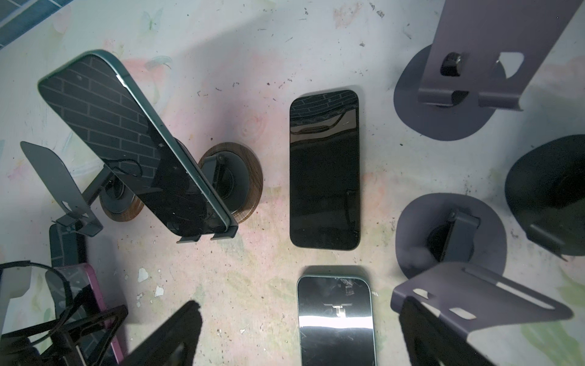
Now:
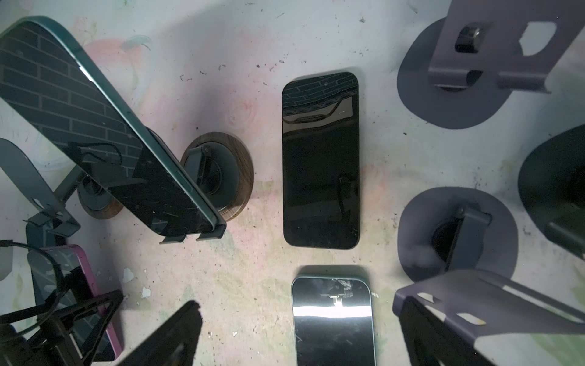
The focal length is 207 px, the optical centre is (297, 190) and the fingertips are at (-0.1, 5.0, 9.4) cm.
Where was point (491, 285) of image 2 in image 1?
[480, 279]
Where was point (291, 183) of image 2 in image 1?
[297, 189]
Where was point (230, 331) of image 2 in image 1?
[238, 329]
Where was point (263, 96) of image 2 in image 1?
[272, 111]
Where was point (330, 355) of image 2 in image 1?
[332, 350]
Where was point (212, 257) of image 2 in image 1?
[223, 257]
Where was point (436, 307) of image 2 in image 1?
[431, 303]
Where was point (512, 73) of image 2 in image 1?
[490, 93]
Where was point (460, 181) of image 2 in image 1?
[452, 187]
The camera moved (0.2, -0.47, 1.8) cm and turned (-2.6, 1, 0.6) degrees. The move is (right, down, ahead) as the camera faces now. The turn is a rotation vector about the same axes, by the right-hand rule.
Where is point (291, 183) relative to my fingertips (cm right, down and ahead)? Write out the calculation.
Match in image 1: (297, 189)
Lens distortion: small
Without the rotation = (297, 189) rotated by (2.6, -1, -0.6) degrees = (293, 180)
Disparity in y = 180 - 183 = -3 px, too small to triangulate
Estimated depth ≈ 19.9 cm
Right of the camera = (x - centre x) × depth / focal length = (291 - 297) × 19.9 / 207 = -0.6 cm
Down from the camera = (y - centre y) × depth / focal length = (183 - 190) × 19.9 / 207 = -0.7 cm
From the fingertips = (right, down, depth) - fingertips = (-0.6, -0.7, 19.9) - (-0.1, 5.0, 9.4) = (-0.5, -5.7, 10.5) cm
Would closing now pinch that exact spot? no
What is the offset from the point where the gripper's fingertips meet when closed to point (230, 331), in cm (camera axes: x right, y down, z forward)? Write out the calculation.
Match in image 1: (238, 329)
Lens distortion: small
Without the rotation = (238, 329) rotated by (2.6, -1, -0.6) degrees = (237, 317)
Disparity in y = 317 - 331 = -14 px
Pixels from centre = 317 - 190 = 127 px
Depth = (focal length × move down - pixels from centre × move ahead) / disparity = (207 × (-0.47) - 127 × 1.8) / (-14) = (-97.29 - 228.6) / (-14) = -325.89 / (-14) = 23.3 cm
Right of the camera ≈ -7.5 cm
Down from the camera ≈ 14.9 cm
From the fingertips = (right, down, depth) - fingertips = (-7.5, 14.9, 23.3) - (-0.1, 5.0, 9.4) = (-7.4, 9.9, 13.9) cm
Would closing now pinch that exact spot? no
